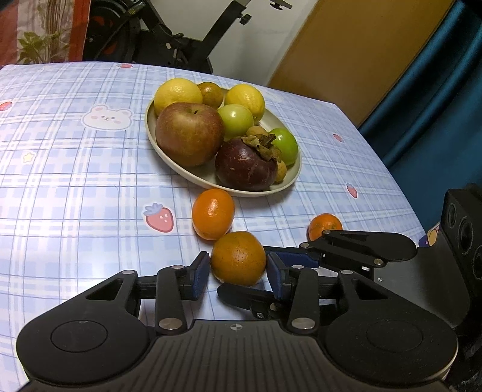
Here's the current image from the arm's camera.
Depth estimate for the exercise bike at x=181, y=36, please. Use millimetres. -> roughly 624 millimetres
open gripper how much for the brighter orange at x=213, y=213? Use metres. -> roughly 0.034 metres
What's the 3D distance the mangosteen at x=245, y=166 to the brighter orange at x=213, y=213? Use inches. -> roughly 2.0 inches
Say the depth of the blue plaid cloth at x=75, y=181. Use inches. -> roughly 6.5 inches
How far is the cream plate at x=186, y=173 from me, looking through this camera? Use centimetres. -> roughly 18.5 centimetres
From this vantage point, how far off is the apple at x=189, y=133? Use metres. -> roughly 0.175 metres
